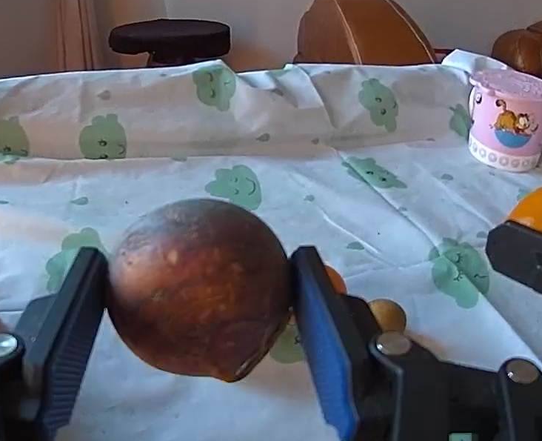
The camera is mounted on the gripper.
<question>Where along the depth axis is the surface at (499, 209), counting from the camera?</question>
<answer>Approximately 36.0 cm</answer>
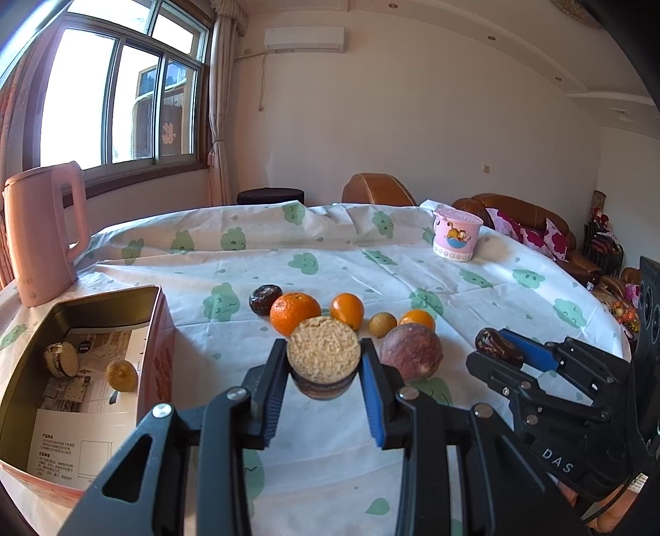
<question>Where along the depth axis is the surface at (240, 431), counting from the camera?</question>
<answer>Approximately 6.5 cm</answer>
